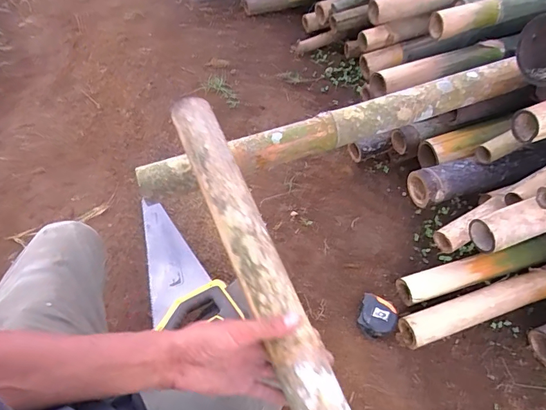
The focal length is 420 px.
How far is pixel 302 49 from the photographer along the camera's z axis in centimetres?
134.1

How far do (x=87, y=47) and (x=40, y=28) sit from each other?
30.8cm

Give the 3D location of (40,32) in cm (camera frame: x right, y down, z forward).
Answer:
(-86.5, -64.4, 160.5)

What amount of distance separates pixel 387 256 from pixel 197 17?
1121 millimetres

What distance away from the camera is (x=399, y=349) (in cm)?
76.0

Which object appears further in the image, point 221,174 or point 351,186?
point 351,186

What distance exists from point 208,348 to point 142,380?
0.231ft

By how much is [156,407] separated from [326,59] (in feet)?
3.714

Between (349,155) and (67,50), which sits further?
(67,50)

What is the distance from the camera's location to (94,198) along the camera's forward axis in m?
1.083

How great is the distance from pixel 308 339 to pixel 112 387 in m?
0.199

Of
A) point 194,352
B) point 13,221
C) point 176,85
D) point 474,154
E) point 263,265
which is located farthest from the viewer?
point 176,85

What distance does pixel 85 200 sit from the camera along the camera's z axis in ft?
3.550

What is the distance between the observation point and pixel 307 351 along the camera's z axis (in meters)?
0.436

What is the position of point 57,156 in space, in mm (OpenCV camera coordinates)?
(-590, -132, 1177)

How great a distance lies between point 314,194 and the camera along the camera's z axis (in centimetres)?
99.3

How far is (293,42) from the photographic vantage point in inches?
52.66

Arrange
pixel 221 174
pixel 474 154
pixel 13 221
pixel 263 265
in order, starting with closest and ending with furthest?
pixel 263 265 < pixel 221 174 < pixel 474 154 < pixel 13 221

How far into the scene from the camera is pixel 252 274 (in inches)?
18.59

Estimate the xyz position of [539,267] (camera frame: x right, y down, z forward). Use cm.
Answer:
(52.2, 12.3, 78.8)

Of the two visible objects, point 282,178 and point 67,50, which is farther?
point 67,50

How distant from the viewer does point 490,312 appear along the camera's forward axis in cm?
74.5

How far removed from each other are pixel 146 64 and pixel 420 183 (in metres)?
0.967
